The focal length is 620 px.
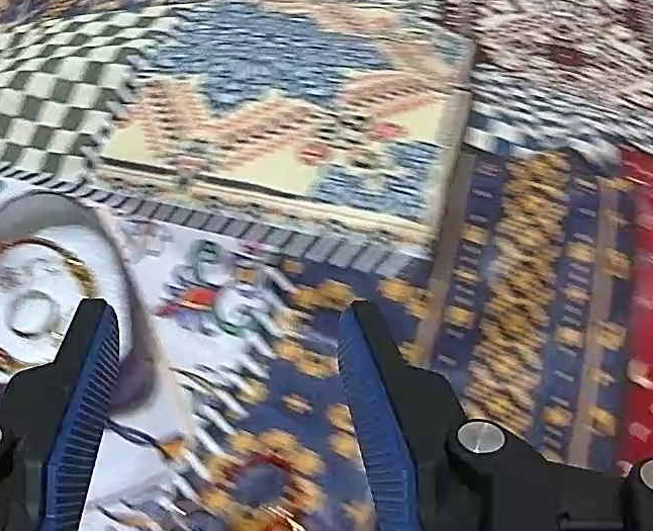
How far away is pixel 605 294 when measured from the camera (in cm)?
24.5

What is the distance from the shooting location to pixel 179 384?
0.240 metres

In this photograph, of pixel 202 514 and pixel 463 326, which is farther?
pixel 463 326

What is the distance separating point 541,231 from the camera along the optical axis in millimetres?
255

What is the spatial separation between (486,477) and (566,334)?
0.595 ft

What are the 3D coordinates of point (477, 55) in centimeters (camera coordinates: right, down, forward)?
(10.9, -14.2, 41.0)

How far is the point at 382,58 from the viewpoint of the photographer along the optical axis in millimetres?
331

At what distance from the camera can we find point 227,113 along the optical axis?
29.5 centimetres

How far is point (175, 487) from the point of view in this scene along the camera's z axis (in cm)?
21.3

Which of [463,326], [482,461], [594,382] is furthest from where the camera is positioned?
[463,326]

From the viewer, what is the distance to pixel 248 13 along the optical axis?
36.1 centimetres

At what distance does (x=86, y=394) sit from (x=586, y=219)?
8.90 inches

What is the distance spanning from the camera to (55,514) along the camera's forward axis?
6.7 cm

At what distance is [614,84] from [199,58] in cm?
31.8

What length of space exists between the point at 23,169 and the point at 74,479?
27.5 centimetres

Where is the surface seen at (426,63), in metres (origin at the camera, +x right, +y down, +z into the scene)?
(0.061, -0.116, 0.351)

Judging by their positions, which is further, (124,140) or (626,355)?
(124,140)

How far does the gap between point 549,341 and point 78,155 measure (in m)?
0.244

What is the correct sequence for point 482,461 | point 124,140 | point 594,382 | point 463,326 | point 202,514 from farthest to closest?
point 124,140 → point 463,326 → point 594,382 → point 202,514 → point 482,461

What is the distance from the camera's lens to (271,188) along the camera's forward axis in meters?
0.271

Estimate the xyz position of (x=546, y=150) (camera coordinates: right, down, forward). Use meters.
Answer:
(0.104, -0.050, 0.276)

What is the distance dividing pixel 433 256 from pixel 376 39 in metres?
0.167
